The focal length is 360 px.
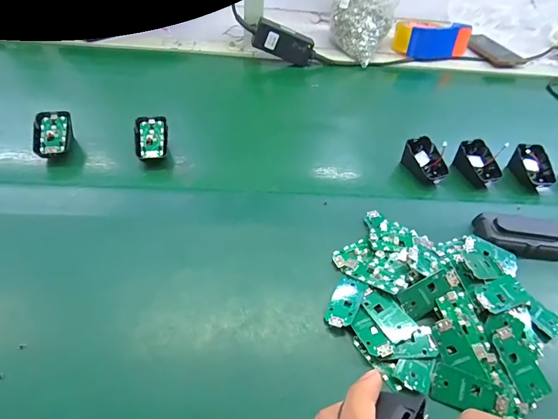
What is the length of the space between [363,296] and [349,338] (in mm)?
46

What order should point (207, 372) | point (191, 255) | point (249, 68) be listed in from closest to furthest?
1. point (207, 372)
2. point (191, 255)
3. point (249, 68)

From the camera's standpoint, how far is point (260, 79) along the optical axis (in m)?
0.76

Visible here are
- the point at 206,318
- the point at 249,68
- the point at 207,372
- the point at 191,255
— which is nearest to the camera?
the point at 207,372

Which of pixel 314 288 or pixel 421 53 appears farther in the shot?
pixel 421 53

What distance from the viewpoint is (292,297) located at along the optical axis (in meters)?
0.38

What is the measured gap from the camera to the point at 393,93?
2.789 ft

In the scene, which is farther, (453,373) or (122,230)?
(122,230)

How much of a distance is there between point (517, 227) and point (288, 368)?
0.33 metres

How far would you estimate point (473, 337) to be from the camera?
1.161ft

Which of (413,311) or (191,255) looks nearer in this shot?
(413,311)

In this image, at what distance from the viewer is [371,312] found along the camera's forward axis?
36.8 centimetres

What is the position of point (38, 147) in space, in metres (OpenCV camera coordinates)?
(-0.317, -0.082, 0.479)

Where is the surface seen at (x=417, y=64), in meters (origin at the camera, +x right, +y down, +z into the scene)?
(0.305, -0.318, 0.798)

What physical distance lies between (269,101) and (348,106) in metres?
0.18

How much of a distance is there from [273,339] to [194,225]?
16.8 centimetres

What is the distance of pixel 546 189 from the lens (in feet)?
1.85

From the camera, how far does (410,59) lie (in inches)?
31.13

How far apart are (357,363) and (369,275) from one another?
0.09 metres

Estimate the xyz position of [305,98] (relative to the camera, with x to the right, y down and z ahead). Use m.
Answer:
(0.056, -0.240, 0.783)

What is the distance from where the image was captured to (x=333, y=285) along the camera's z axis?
0.40 metres

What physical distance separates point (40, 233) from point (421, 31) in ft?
2.66

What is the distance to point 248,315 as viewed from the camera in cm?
36.5
